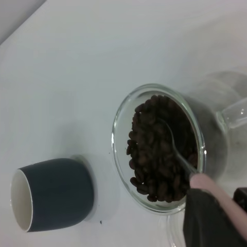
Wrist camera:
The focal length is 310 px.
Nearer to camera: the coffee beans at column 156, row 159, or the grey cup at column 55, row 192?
the coffee beans
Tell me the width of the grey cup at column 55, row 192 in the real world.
4.5 inches
